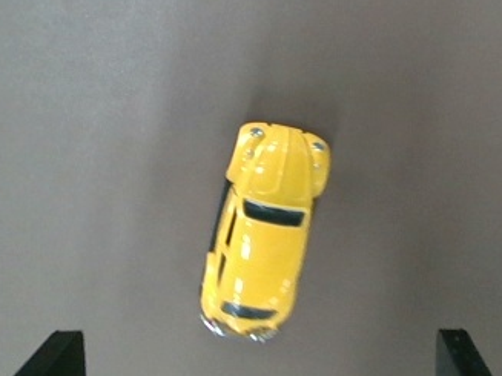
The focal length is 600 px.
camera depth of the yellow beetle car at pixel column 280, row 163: 28.3 cm
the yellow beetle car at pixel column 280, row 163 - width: 4.5 cm
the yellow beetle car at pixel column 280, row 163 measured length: 10.8 cm
